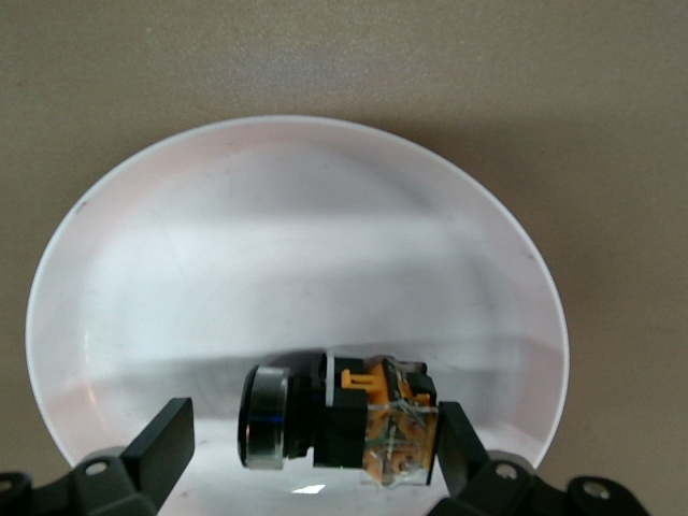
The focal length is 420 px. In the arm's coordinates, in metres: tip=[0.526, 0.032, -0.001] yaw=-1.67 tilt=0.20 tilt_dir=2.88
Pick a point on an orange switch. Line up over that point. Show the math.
Orange switch: at (344, 419)
Spot straight below the gripper: (319, 411)
Offset right in the image: about 0.010 m
Offset up in the image: about 0.016 m
Image right, in the arm's axes = (cos(yaw), sin(yaw)) = (cos(-1.67), sin(-1.67)) = (-0.099, -0.995)
Image up, in the arm's axes = (-sin(yaw), cos(yaw)) = (0.995, -0.099)
Move = offset right * image right + offset up * image up = 0.010 * (-0.099, -0.995) + 0.016 * (0.995, -0.099) = (0.015, -0.012) m
Target = tip + move = (0.526, 0.032) + (0.015, -0.012) = (0.541, 0.020) m
Distance to move = sqrt(0.015^2 + (-0.012)^2) = 0.019 m
Already lined up (within 0.02 m)? 0.019 < 0.02, so yes
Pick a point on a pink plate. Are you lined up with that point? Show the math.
Pink plate: at (290, 235)
Spot straight below the gripper: (319, 411)
Offset right in the image: about -0.008 m
Offset up in the image: about 0.072 m
Image right, in the arm's axes = (cos(yaw), sin(yaw)) = (cos(-1.67), sin(-1.67)) = (-0.099, -0.995)
Image up, in the arm's axes = (-sin(yaw), cos(yaw)) = (0.995, -0.099)
Move = offset right * image right + offset up * image up = -0.008 * (-0.099, -0.995) + 0.072 * (0.995, -0.099) = (0.072, 0.001) m
Target = tip + move = (0.526, 0.032) + (0.072, 0.001) = (0.598, 0.033) m
Distance to move = sqrt(0.072^2 + 0.001^2) = 0.072 m
Lined up (within 0.02 m)? 0.072 >= 0.02, so no
